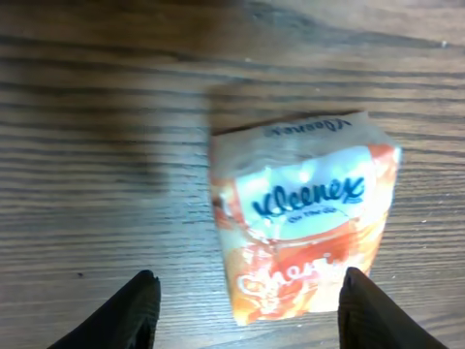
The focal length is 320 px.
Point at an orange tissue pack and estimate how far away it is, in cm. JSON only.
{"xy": [303, 171], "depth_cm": 8.1}
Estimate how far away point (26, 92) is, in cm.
8.6
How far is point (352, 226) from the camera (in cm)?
9.1
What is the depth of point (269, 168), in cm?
8.2
